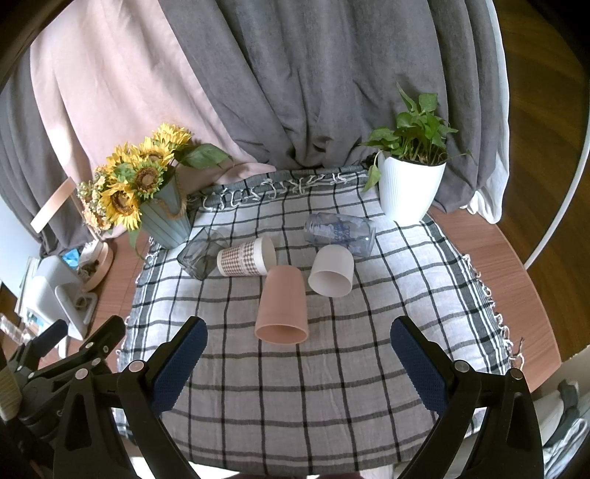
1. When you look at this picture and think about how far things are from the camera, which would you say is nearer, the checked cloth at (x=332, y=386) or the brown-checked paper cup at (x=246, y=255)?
checked cloth
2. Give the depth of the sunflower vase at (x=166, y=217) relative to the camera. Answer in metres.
0.43
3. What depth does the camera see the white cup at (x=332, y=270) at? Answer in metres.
0.32
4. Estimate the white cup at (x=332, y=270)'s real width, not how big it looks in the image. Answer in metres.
0.06
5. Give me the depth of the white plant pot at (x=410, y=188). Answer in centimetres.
37
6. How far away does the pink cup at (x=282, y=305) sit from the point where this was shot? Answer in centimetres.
29
